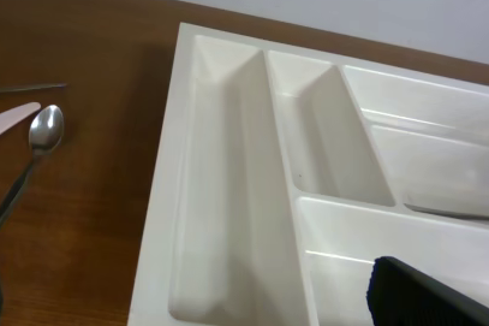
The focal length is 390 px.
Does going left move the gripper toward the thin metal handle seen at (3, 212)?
Yes.
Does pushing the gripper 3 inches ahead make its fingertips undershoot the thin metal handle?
Yes.
